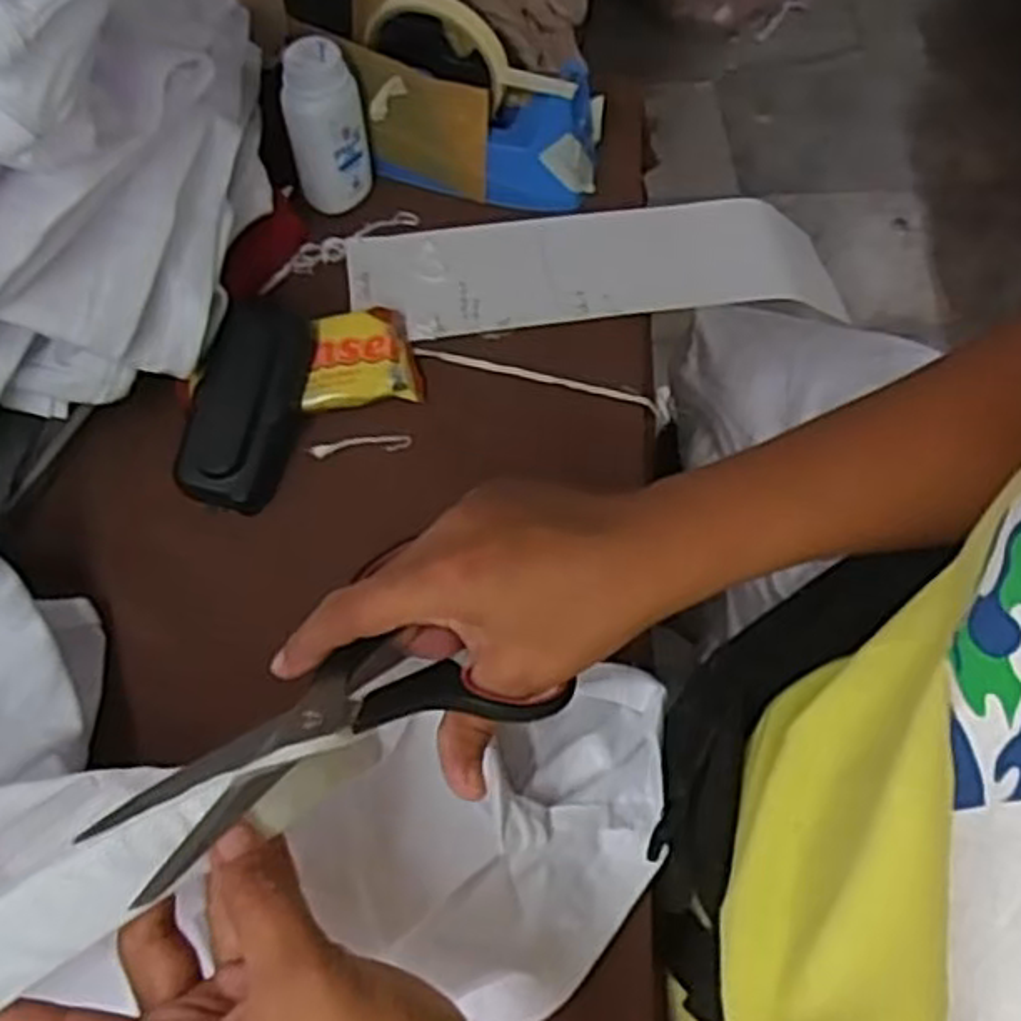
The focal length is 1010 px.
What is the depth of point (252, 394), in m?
0.527
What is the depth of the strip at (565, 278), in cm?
61.7
